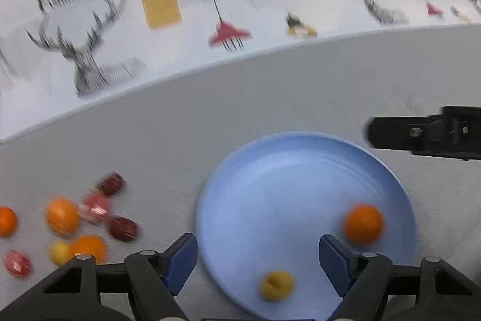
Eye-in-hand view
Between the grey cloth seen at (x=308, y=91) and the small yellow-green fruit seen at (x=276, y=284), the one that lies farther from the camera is the grey cloth.
